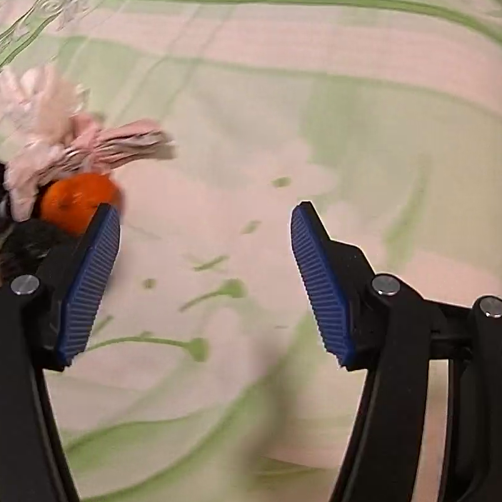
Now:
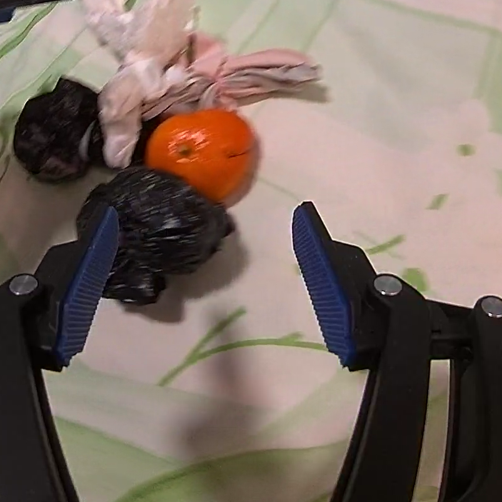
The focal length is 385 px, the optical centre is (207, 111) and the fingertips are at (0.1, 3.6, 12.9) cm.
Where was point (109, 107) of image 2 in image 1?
[11, 179]
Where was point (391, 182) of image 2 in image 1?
[216, 215]
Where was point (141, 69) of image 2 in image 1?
[32, 148]
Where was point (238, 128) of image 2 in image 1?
[103, 185]
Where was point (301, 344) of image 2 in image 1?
[151, 340]
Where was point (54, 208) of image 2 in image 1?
out of view
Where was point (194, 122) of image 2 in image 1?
[70, 185]
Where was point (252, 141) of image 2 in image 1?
[117, 194]
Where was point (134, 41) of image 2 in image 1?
[31, 126]
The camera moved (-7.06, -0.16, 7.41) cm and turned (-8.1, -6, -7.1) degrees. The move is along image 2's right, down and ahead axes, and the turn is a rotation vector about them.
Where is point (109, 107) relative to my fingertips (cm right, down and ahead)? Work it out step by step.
Match in image 1: (11, 179)
Lens distortion: too large to triangulate
Estimated depth: about 21.1 cm
Right of the camera = (x - centre x) * depth / focal length = (109 - 207) * 21.1 / 385 = -5.4 cm
Down from the camera = (y - centre y) * depth / focal length = (107 - 111) * 21.1 / 385 = -0.2 cm
Offset = (right, down, depth) - fingertips = (-5.4, -0.2, 21.1) - (0.1, 3.6, 12.9) = (-5.5, -3.8, 8.2) cm
Is that point where the fingertips would close? no
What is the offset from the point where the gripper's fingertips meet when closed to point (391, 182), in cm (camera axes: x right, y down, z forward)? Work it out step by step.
Match in image 1: (216, 215)
Lens distortion: too large to triangulate
Estimated depth: about 18.5 cm
Right of the camera: about 9.8 cm
Down from the camera: about 3.8 cm
Offset = (right, down, depth) - fingertips = (9.8, 3.8, 18.5) - (0.1, 3.6, 12.9) = (9.7, 0.2, 5.6) cm
Is that point where the fingertips would close? no
